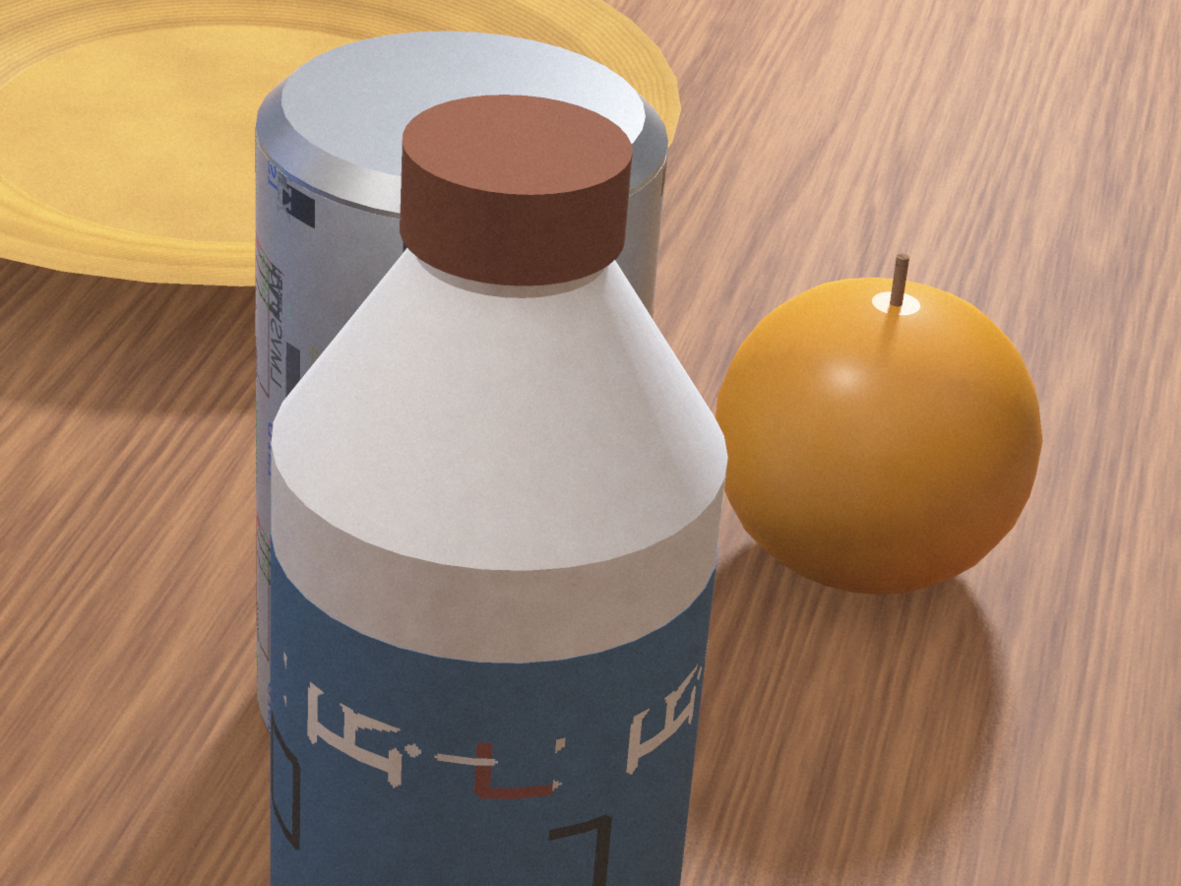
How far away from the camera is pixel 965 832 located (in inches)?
17.77

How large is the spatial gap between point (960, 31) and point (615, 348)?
0.457 meters

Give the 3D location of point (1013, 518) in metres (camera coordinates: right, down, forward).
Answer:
(0.082, 0.015, 0.496)

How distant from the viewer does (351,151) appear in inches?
15.32

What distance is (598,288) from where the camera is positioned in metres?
0.335

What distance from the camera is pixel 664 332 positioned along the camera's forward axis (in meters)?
0.597

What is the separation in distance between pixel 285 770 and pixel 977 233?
334mm

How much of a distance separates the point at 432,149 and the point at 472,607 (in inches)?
2.35

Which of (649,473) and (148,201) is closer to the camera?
(649,473)

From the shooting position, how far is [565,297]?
1.086 feet

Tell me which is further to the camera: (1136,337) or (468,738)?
(1136,337)

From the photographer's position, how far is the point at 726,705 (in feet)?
1.568

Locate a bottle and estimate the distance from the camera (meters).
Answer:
(493,537), 0.329 meters

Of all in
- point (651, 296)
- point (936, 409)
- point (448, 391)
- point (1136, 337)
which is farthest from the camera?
point (1136, 337)

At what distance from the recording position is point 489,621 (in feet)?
1.092

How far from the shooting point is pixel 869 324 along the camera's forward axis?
485mm

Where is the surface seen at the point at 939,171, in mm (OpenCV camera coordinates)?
(93, -72, 681)

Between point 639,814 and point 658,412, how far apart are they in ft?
0.201
